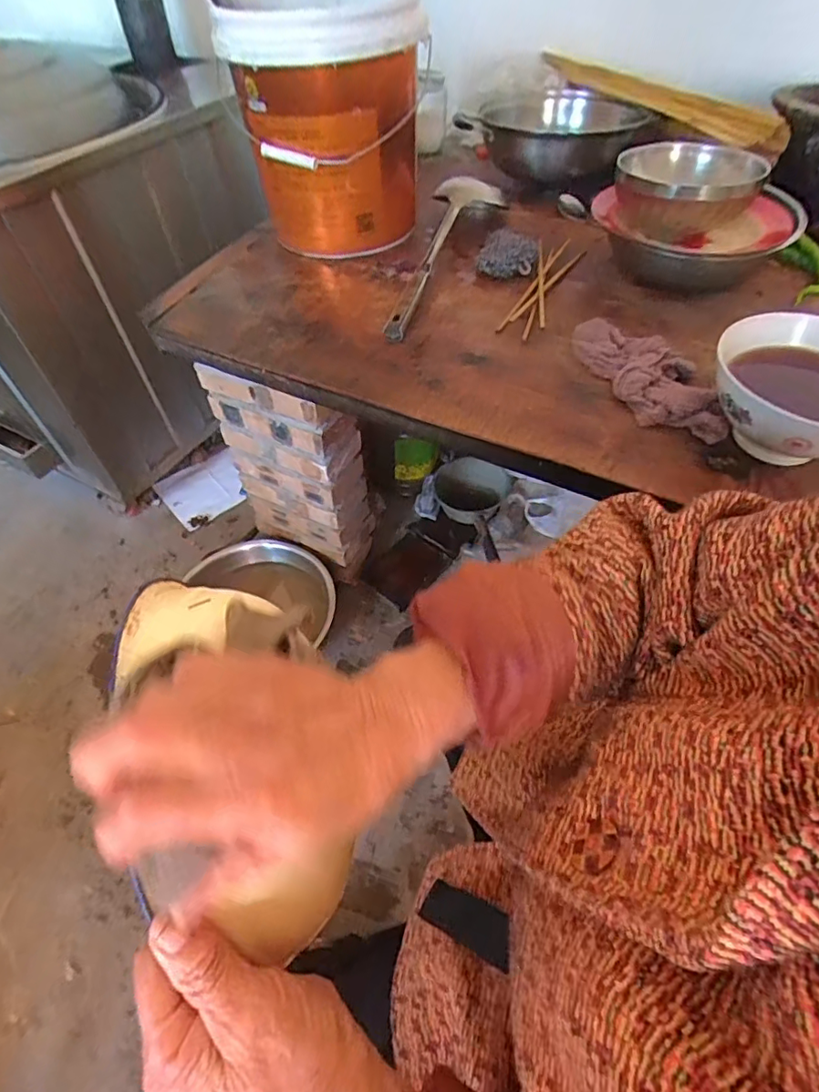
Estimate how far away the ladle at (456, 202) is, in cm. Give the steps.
Edges: (499, 188), (384, 335)
Actual size ≈ 25.3 cm
Size in the image = √((499 - 384)² + (335 - 188)²) = 187 px
Focal length ≈ 540 px
Distance = focal length × actual size / size in the image = 540 × 25.3 / 187 = 73.1 cm
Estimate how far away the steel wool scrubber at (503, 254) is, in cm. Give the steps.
Edges: (476, 258), (538, 258)
Actual size ≈ 8.6 cm
Size in the image = 538 - 476 = 62 px
Distance = focal length × actual size / size in the image = 540 × 8.6 / 62 = 74.9 cm
